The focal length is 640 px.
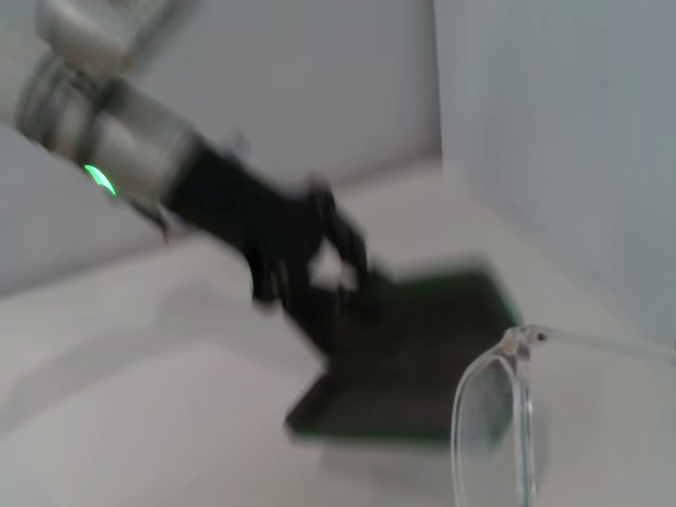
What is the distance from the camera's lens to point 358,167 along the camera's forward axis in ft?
2.978

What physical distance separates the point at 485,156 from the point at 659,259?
0.276 m

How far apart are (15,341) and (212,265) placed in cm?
22.7

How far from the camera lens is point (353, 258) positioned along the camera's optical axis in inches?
17.01

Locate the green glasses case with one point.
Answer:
(423, 359)

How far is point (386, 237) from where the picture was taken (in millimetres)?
808

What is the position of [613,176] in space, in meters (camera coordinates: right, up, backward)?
(0.240, 0.070, -0.578)

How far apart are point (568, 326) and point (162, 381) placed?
0.402m

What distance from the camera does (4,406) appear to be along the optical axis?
1.970ft

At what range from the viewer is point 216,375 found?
0.620 metres

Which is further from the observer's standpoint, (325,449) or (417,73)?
(417,73)

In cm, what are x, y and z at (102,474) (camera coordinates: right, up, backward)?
(-19.8, -17.9, -52.7)

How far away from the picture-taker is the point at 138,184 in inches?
15.27

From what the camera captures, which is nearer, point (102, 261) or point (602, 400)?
point (602, 400)

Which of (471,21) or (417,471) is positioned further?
(471,21)

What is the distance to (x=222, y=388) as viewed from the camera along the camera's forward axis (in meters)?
0.604

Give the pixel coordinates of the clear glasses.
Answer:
(508,421)

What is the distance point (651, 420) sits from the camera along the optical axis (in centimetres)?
53.9

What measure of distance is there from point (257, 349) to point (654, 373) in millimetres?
371
